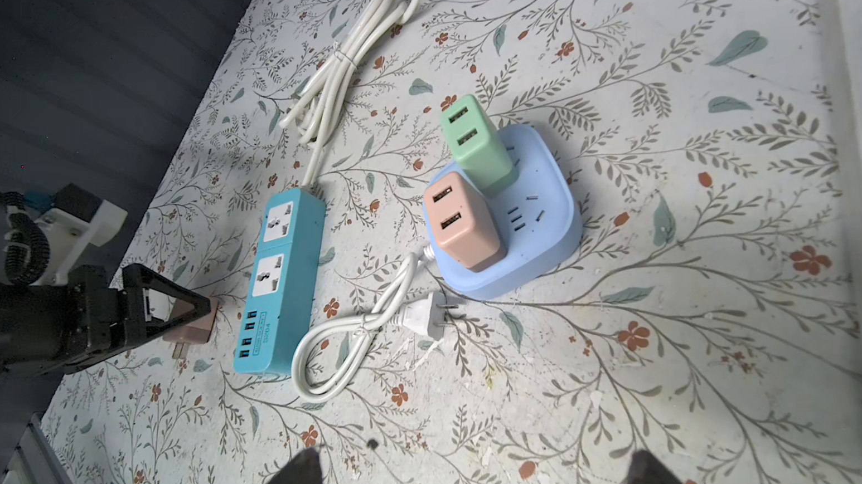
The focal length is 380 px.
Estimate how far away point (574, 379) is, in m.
0.220
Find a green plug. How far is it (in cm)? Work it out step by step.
Position in the image: (477, 147)
Endpoints: (453, 159), (498, 135)
Size in the image = √((498 − 453)² + (159 − 135)²) = 51 px
Physical size ≈ 2.8 cm
Depth = focal length × physical size / size in the image = 380 × 2.8 / 51 = 20.9 cm
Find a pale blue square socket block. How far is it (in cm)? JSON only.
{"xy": [544, 235], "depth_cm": 22.4}
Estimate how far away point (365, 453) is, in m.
0.268
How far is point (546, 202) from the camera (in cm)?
23.1
